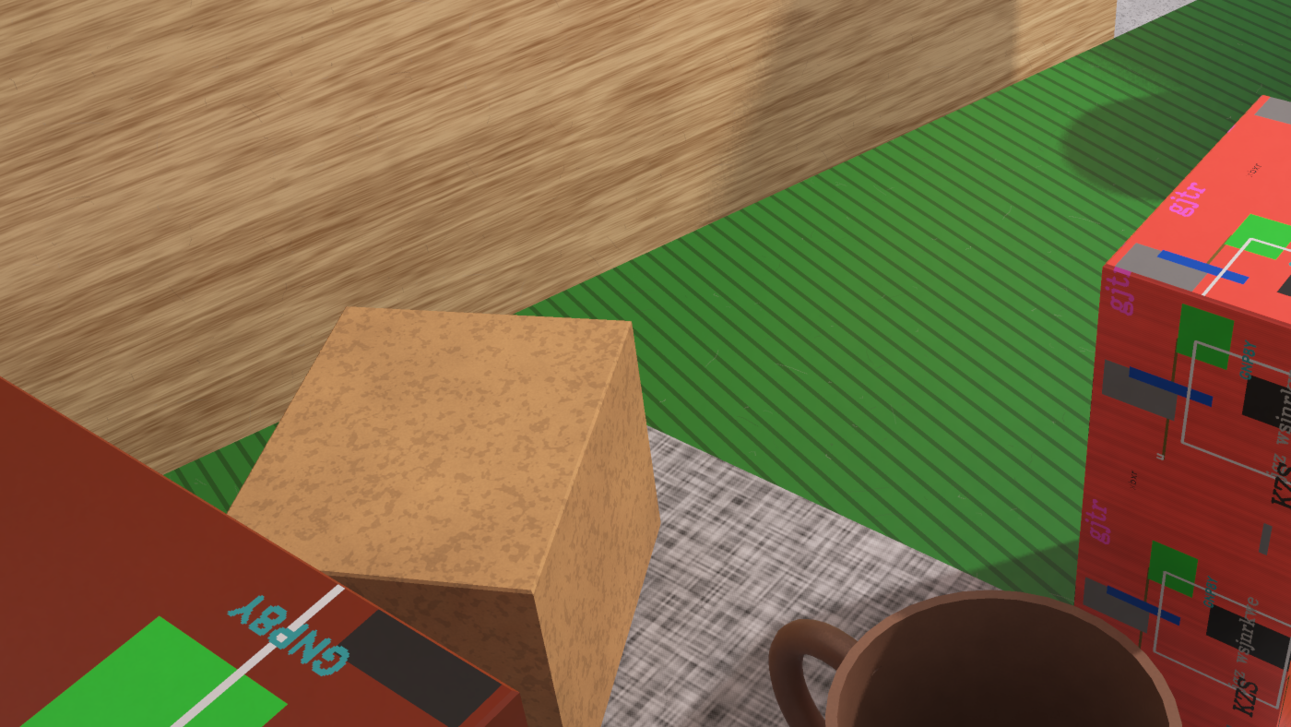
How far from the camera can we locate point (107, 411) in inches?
34.89

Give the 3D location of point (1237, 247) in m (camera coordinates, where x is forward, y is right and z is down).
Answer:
(0.418, 0.152, -0.030)

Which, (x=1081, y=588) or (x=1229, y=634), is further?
(x=1081, y=588)

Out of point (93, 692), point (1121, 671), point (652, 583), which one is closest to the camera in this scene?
point (93, 692)

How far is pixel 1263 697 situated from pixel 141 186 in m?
0.596

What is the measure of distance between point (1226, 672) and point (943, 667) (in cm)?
8.8

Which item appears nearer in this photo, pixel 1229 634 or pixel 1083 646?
pixel 1083 646

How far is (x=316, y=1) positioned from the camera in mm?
832

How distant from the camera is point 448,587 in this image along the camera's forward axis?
17.79 inches

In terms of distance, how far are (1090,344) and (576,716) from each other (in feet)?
0.904

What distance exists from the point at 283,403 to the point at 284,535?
48.7 centimetres

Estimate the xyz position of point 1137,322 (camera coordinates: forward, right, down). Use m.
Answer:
(0.422, 0.127, -0.011)

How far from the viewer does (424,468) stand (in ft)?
1.606

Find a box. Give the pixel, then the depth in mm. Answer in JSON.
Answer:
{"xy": [475, 490], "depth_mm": 479}

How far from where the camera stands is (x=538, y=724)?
484 millimetres

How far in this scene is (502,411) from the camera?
1.659 feet

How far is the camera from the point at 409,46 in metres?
0.875

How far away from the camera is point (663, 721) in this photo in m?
0.526
